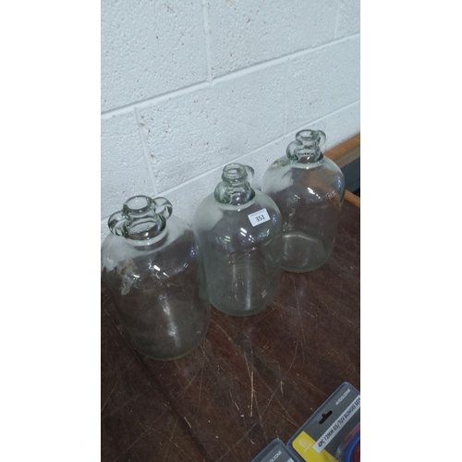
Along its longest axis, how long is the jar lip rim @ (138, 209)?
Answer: 0.044 m
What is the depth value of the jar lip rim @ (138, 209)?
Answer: 0.725 m
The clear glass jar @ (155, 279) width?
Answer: 0.157 m
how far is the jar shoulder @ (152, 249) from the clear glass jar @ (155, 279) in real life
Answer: 0.055 m
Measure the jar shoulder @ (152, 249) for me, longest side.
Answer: 0.159 m
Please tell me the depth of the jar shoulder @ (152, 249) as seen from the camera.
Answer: 0.783 m
